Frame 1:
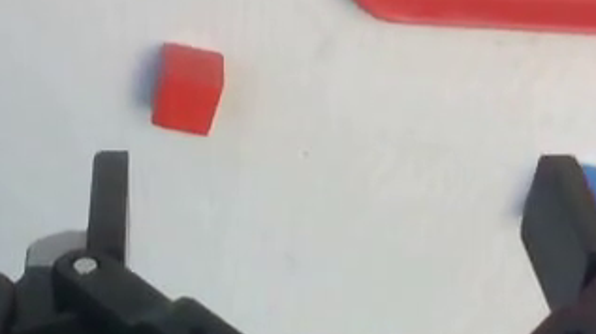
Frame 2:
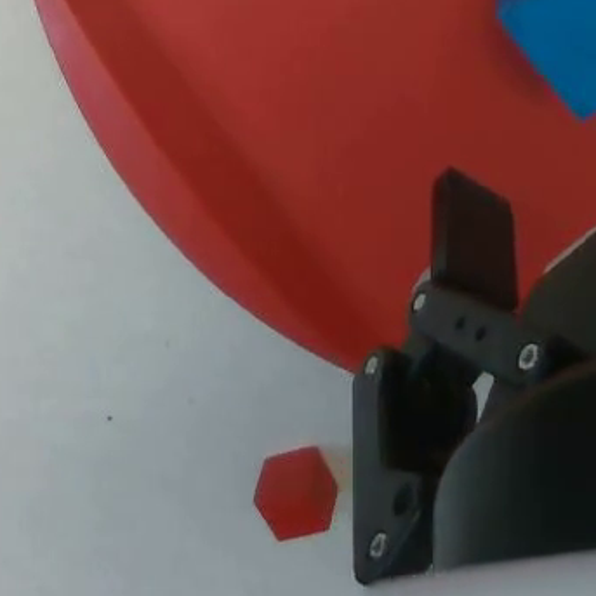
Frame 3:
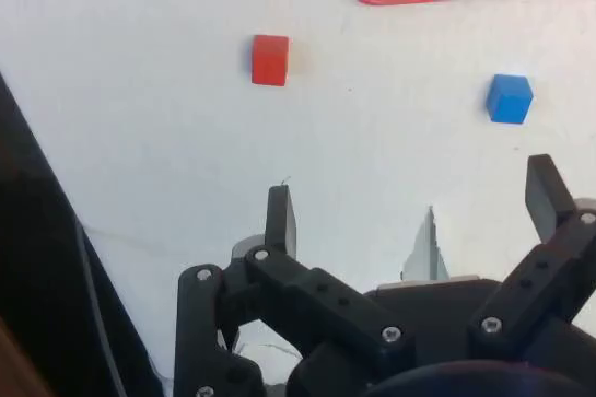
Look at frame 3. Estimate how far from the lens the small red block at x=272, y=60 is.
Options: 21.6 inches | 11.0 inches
21.6 inches
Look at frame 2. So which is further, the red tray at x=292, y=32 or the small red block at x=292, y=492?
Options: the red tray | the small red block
the small red block
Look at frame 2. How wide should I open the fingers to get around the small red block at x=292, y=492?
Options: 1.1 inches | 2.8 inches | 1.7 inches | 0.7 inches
1.7 inches
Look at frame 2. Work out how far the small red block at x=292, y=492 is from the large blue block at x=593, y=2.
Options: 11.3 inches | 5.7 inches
11.3 inches
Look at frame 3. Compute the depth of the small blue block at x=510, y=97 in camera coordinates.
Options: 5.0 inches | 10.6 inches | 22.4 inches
22.4 inches
